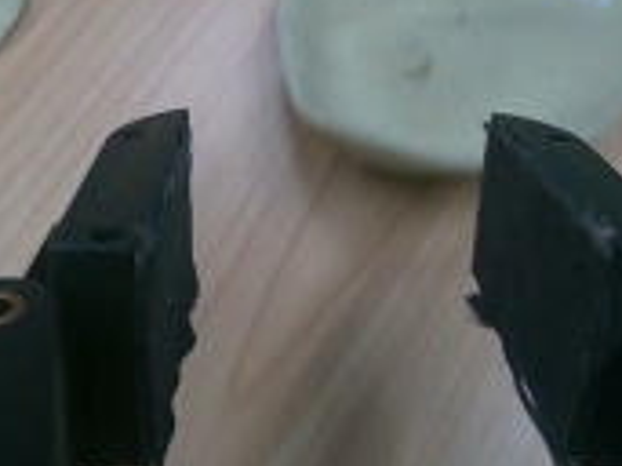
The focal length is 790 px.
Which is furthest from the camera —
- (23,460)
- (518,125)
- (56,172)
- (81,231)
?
(56,172)

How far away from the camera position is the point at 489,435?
0.137m

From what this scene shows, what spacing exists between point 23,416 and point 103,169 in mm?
36

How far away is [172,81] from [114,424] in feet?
0.333

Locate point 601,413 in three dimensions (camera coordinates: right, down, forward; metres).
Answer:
(0.028, 0.017, 0.080)

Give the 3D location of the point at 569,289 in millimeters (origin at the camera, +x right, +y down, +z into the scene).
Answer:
(26, 5, 81)

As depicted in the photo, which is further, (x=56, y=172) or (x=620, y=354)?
(x=56, y=172)

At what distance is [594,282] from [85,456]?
0.052 meters

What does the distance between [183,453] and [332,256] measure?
44mm

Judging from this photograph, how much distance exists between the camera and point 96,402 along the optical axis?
0.077 metres

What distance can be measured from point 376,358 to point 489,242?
0.048 metres

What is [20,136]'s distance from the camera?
0.161 metres

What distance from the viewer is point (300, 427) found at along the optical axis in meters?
0.138

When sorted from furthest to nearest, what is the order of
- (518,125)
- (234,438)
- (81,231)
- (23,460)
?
1. (234,438)
2. (518,125)
3. (81,231)
4. (23,460)

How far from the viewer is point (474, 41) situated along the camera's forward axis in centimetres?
16.6

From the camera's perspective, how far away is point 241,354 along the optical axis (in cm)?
14.3

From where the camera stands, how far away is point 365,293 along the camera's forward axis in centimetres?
14.7

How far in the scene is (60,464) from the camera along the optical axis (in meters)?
0.055

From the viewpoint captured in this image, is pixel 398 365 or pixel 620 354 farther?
pixel 398 365

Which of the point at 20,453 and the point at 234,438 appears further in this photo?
the point at 234,438

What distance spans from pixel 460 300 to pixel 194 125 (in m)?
0.063

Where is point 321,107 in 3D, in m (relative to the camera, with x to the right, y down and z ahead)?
(0.002, -0.025, 0.156)

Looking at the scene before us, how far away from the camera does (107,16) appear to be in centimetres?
17.3
